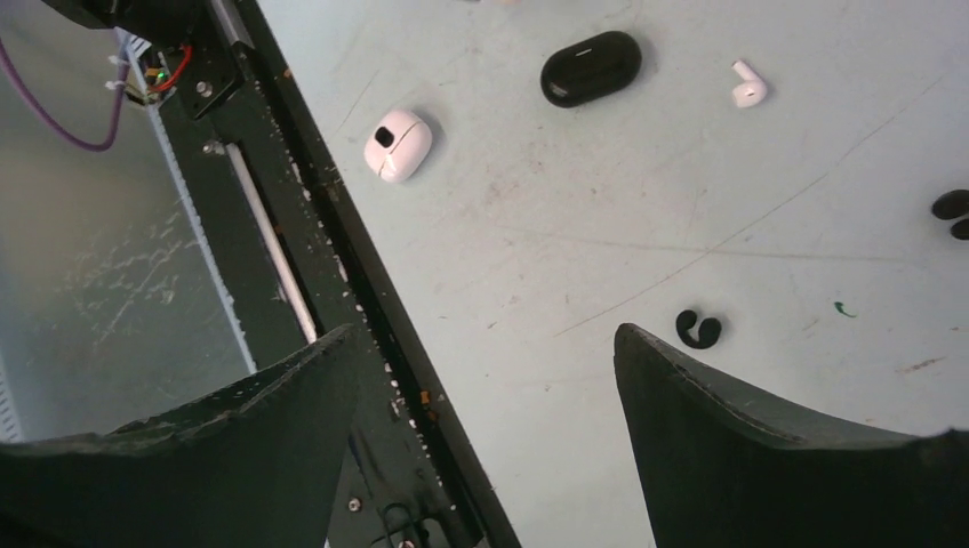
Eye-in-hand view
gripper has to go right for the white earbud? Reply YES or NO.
YES

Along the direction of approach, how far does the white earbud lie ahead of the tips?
7.6 inches

